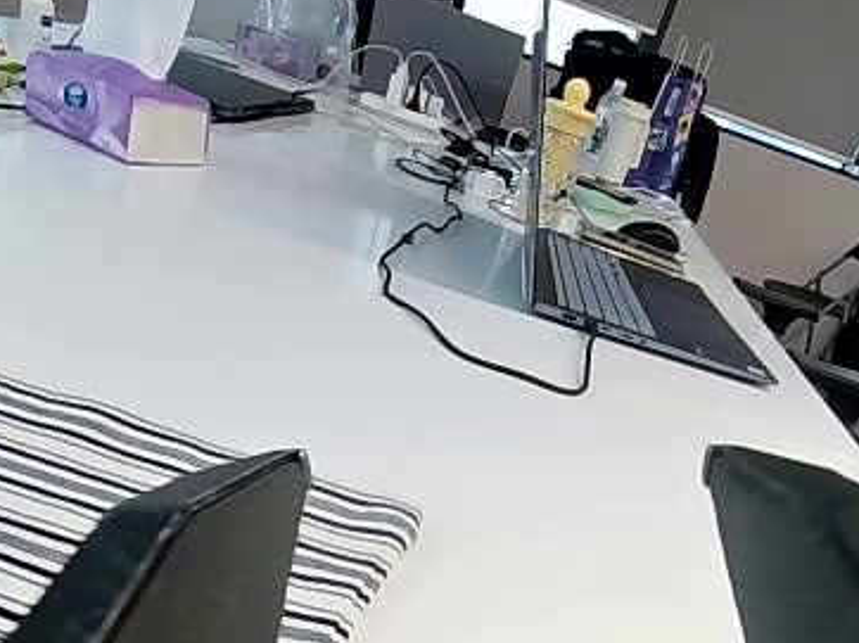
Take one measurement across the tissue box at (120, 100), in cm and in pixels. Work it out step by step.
True size ~ 7.4 cm
Edge pixels: (100, 148), (134, 69)
Size in pixels = sqrt((134 - 100)**2 + (148 - 69)**2) = 86 px
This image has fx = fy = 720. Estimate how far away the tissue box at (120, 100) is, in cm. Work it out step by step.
Distance from the camera = focal length * true size / size in pixels = 720 * 7.4 / 86 = 62.0 cm
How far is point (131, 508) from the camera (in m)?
0.07
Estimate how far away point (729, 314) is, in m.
0.91
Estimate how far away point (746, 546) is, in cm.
9.0
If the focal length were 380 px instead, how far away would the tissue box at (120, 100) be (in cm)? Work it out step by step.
Distance from the camera = focal length * true size / size in pixels = 380 * 7.4 / 86 = 32.7 cm
